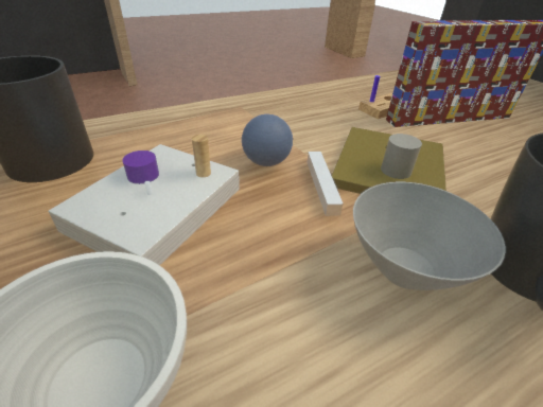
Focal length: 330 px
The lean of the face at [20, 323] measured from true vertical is 23°.
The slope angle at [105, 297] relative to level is 59°.
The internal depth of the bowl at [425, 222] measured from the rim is 47 mm.
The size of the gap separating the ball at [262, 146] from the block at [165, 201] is 32 mm.
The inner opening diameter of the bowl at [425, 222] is 98 mm.
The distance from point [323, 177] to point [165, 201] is 156 mm.
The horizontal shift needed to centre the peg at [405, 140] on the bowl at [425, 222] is 133 mm.
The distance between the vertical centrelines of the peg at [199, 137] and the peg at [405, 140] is 203 mm.
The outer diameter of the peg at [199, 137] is 14 mm.
